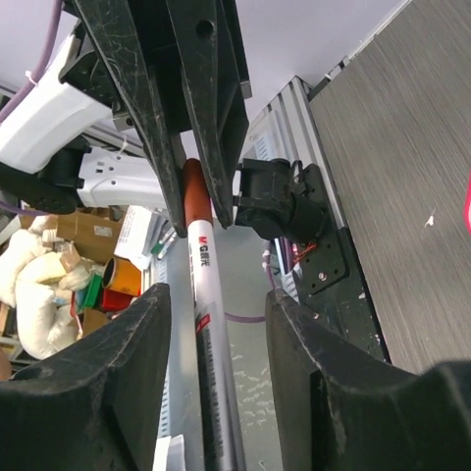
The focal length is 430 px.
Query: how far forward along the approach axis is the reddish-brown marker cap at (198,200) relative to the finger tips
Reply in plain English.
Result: Along where the gripper points, the separation between its tips and the reddish-brown marker cap at (198,200) is 0.043 meters.
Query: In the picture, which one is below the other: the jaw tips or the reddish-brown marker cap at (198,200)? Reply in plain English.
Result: The jaw tips appear below the reddish-brown marker cap at (198,200) in the picture.
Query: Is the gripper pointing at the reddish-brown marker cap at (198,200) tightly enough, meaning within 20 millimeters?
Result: Yes.
